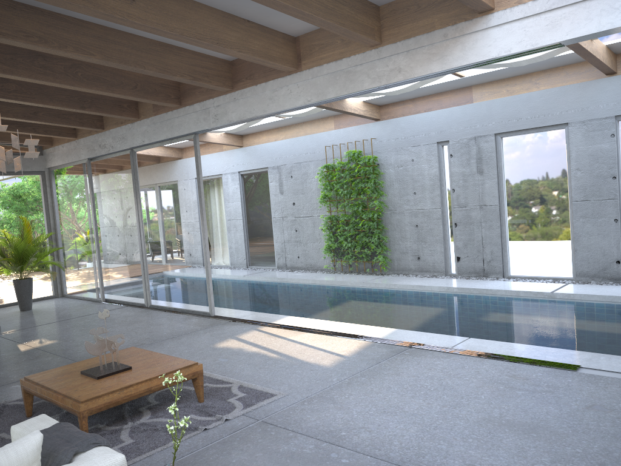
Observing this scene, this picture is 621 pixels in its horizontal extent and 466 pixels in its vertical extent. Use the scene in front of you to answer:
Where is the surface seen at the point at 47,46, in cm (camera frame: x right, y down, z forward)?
(-259, -184, 530)

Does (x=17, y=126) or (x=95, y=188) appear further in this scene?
(x=95, y=188)

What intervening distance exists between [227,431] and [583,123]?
711 centimetres

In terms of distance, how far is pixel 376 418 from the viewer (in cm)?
392

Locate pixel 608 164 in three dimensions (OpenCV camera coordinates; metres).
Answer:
(4.44, -1.02, 8.01)

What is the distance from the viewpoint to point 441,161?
9868 millimetres

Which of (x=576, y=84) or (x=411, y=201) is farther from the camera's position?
(x=411, y=201)

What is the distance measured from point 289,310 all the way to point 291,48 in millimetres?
3984

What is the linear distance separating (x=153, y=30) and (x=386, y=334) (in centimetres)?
404

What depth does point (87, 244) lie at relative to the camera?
10.5 meters

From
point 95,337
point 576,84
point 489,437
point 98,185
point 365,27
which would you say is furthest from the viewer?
point 98,185

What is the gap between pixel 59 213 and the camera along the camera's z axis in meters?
11.2

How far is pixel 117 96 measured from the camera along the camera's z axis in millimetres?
7206

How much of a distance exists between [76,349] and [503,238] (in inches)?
270

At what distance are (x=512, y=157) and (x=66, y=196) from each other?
855 centimetres

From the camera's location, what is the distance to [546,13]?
4394mm

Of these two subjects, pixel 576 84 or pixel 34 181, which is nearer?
pixel 576 84

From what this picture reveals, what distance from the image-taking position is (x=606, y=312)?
21.9 feet

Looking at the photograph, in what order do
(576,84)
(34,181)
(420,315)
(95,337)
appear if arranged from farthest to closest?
1. (34,181)
2. (576,84)
3. (420,315)
4. (95,337)

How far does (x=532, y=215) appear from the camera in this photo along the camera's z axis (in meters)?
8.91

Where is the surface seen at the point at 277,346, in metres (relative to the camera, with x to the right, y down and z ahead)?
(-0.38, 1.29, 6.12)

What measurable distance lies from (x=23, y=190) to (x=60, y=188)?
0.74 metres

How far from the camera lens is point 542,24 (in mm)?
4420
